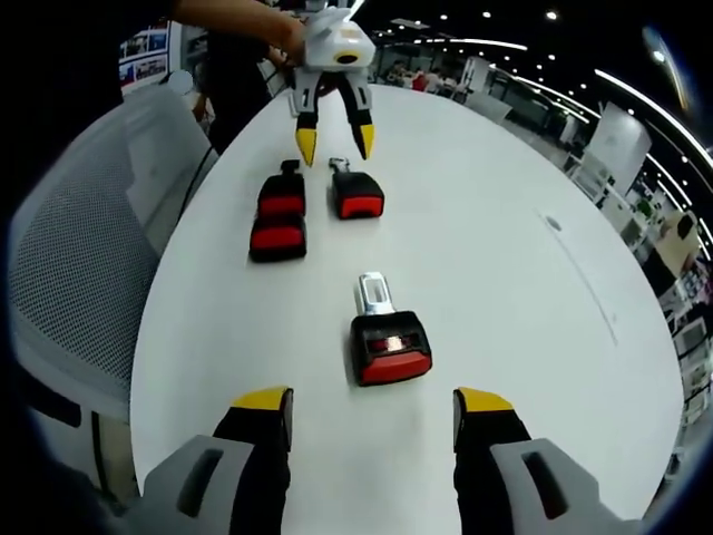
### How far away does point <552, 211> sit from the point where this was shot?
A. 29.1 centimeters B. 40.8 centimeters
B

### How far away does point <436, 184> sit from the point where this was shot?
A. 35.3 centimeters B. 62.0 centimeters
A

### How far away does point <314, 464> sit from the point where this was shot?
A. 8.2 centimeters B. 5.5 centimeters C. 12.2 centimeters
C

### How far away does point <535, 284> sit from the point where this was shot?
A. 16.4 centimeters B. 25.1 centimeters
B

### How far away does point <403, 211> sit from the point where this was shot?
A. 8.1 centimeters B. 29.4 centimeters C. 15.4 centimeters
B

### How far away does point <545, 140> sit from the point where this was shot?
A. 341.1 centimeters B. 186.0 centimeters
A

